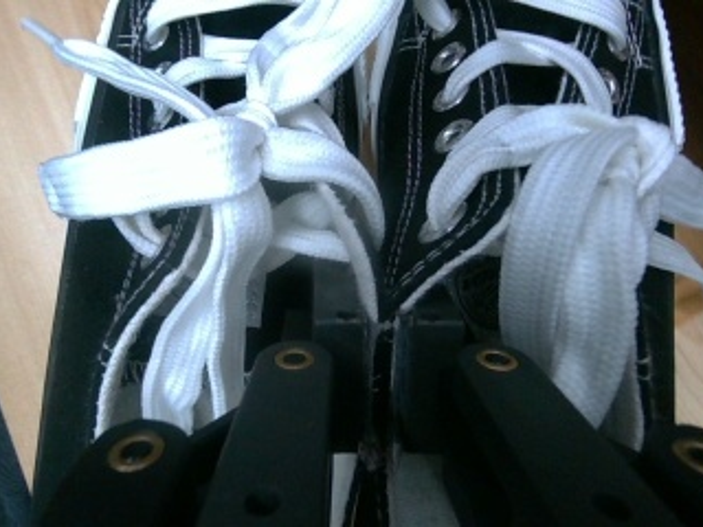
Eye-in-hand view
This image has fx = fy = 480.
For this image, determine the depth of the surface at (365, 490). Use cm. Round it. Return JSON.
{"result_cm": 9}
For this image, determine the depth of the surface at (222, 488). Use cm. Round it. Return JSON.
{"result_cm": 5}
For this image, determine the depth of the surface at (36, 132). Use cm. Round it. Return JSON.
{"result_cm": 26}
